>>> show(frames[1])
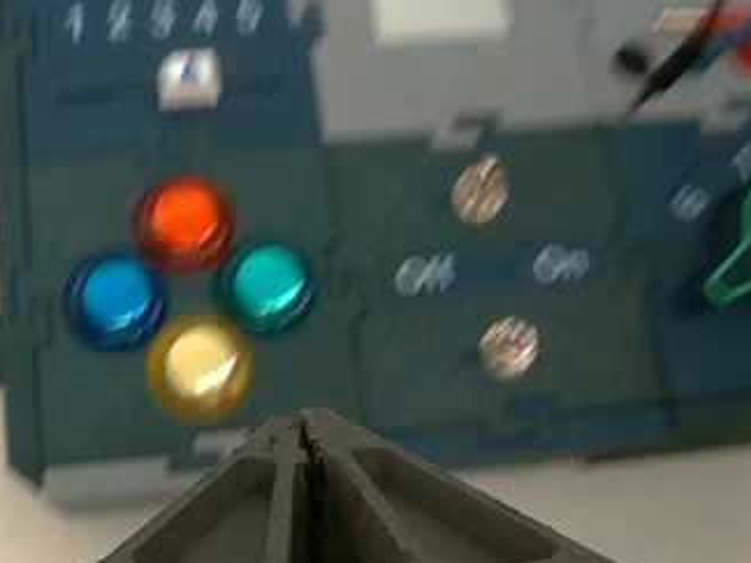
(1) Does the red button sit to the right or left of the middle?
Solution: left
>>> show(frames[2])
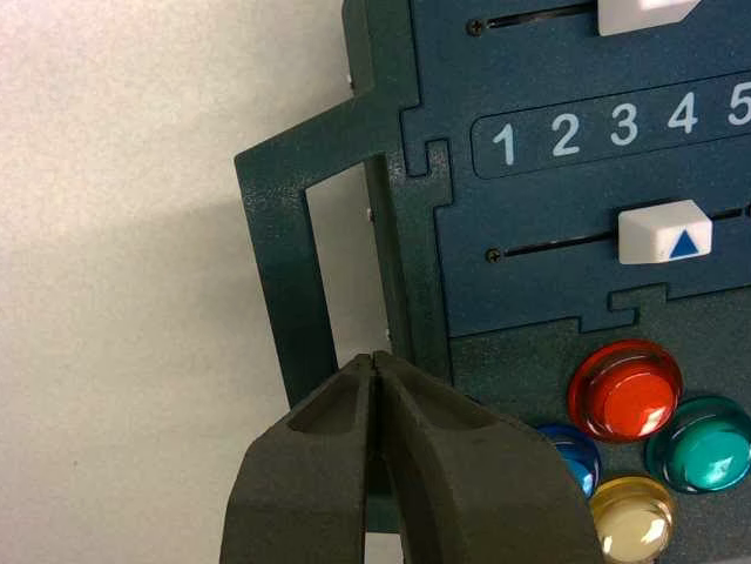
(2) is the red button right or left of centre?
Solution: right
